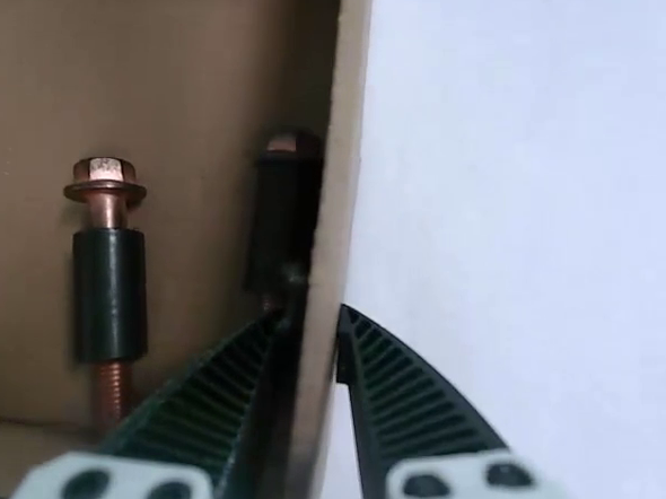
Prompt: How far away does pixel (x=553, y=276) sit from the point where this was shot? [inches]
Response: 6.0 inches

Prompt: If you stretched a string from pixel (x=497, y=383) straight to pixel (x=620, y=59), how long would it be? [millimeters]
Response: 110 millimeters

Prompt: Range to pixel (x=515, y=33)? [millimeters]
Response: 165 millimeters

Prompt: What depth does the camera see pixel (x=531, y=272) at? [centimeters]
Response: 15.4 centimeters

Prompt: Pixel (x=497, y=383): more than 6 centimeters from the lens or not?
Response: Yes

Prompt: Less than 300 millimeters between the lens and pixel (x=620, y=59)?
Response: Yes

